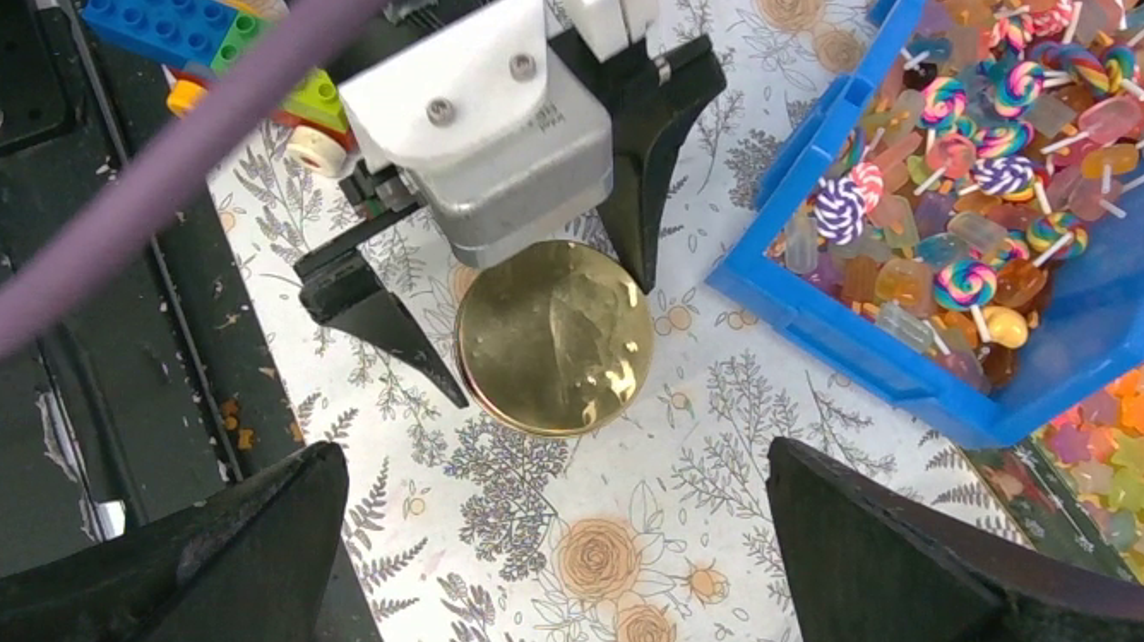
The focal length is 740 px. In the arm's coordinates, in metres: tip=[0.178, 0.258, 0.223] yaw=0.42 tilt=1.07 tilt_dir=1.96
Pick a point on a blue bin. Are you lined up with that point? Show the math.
Blue bin: at (1119, 286)
Where the gripper would land if lowered vertically: (531, 486)
Gap right in the picture ≈ 0.239 m
Gap up in the picture ≈ 0.077 m
Picture right, in the arm's axes = (cos(yaw), sin(yaw)) = (cos(0.42), sin(0.42)) = (0.913, 0.408)
Picture up, in the arm's axes = (-sin(yaw), cos(yaw)) = (-0.408, 0.913)
Move = gap right × picture right + gap up × picture up = 0.239 × (0.913, 0.408) + 0.077 × (-0.408, 0.913) = (0.187, 0.168) m
Target = tip + move = (0.178, 0.258) + (0.187, 0.168) = (0.365, 0.426) m
Distance to move = √(0.187² + 0.168²) = 0.251 m
Lined up (within 0.02 m)? 0.251 ≥ 0.02, so no
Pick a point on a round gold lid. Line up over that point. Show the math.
Round gold lid: at (554, 321)
Where the gripper would land if lowered vertically: (531, 486)
Gap right in the picture ≈ 0.007 m
Gap up in the picture ≈ 0.066 m
Picture right, in the arm's axes = (cos(yaw), sin(yaw)) = (cos(0.42), sin(0.42)) = (0.913, 0.408)
Picture up, in the arm's axes = (-sin(yaw), cos(yaw)) = (-0.408, 0.913)
Move = gap right × picture right + gap up × picture up = 0.007 × (0.913, 0.408) + 0.066 × (-0.408, 0.913) = (-0.021, 0.063) m
Target = tip + move = (0.178, 0.258) + (-0.021, 0.063) = (0.157, 0.321) m
Distance to move = √((-0.021)² + 0.063²) = 0.066 m
Already lined up (within 0.02 m)? 0.066 ≥ 0.02, so no
